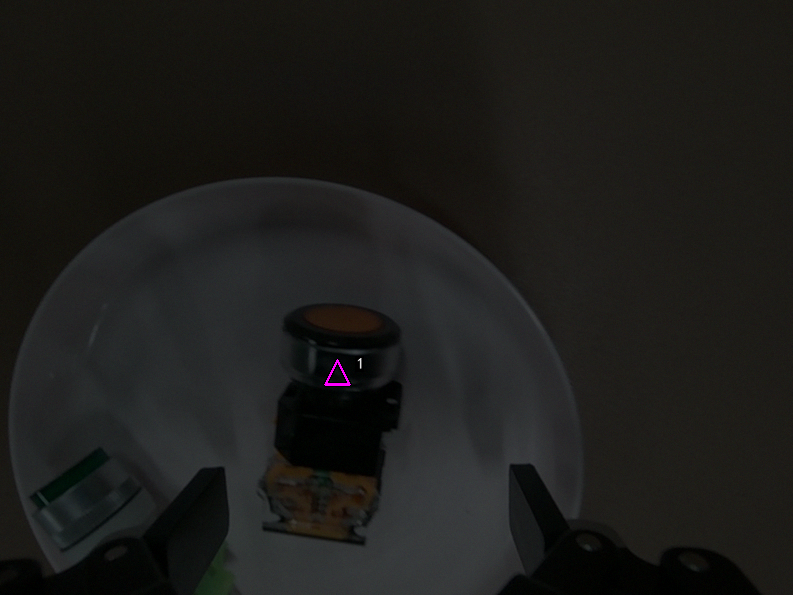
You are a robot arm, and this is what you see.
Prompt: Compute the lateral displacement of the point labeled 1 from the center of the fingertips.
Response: 0.6 centimetres to the left.

